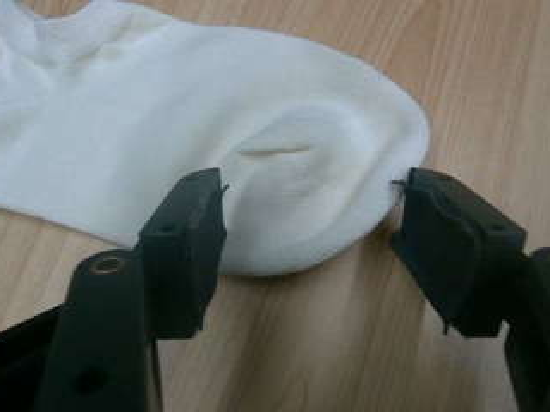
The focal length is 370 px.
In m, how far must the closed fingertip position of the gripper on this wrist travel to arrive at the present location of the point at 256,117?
0.026

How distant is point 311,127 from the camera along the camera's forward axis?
10.5 cm

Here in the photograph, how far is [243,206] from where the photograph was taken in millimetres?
100

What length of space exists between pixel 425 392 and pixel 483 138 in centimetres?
8.0

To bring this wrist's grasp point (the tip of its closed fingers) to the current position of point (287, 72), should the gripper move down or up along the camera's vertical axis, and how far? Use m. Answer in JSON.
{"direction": "up", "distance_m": 0.037}

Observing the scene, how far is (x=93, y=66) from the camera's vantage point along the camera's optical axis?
0.124 m

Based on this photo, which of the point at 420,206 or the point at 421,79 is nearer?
the point at 420,206

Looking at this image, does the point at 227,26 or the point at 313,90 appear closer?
the point at 313,90

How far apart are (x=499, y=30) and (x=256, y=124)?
0.100m

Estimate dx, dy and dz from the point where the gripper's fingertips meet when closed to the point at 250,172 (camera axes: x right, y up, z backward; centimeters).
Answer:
(-1.6, 0.5, 0.5)

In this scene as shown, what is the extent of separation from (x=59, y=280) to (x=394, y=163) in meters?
0.102

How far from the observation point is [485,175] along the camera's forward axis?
0.372 feet

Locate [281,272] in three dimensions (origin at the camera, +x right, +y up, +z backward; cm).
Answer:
(0.2, -1.8, -10.2)

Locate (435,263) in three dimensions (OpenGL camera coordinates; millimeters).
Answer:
(36, -13, -81)

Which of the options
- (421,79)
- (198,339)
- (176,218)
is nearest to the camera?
(176,218)

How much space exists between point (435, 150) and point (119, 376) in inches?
4.23

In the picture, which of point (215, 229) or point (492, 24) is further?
point (492, 24)

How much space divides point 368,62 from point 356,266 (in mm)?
75

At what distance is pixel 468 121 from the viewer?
121 mm

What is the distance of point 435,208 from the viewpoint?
0.080 meters

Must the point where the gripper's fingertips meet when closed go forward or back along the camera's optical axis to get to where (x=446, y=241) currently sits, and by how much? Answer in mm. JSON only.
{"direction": "back", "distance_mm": 30}

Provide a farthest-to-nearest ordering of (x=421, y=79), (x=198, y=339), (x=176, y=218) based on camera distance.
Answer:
(x=421, y=79) → (x=198, y=339) → (x=176, y=218)

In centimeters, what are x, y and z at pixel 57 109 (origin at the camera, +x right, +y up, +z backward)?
(-6.8, 3.0, -11.8)

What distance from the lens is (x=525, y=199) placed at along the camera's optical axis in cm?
11.0

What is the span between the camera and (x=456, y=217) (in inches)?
2.94

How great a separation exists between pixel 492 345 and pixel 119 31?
0.494ft

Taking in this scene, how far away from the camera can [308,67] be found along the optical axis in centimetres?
11.5
